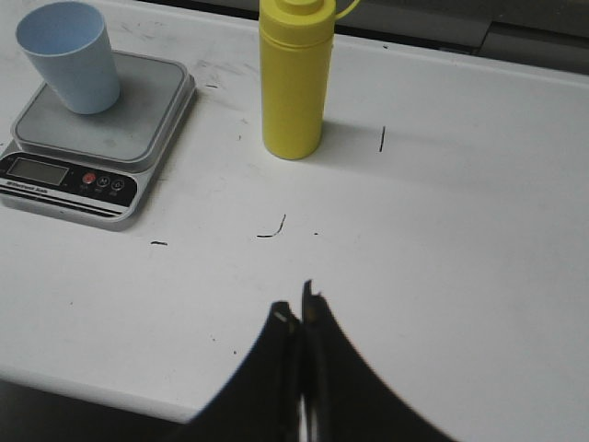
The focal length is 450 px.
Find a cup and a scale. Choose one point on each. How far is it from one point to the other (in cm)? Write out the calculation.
Cup: at (62, 36), depth ≈ 43.3 cm
Scale: at (76, 168), depth ≈ 44.2 cm
Gap across the image ≈ 12.4 cm
Depth gap = 44.2 - 43.3 = 0.9 cm
Distance = √(gap across the image² + depth gap²) = √(12.4² + 0.9²) = 12.4 cm
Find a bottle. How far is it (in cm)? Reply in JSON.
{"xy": [295, 27], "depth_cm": 35.1}
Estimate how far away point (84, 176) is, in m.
0.438
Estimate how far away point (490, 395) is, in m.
0.364
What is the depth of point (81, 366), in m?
0.365
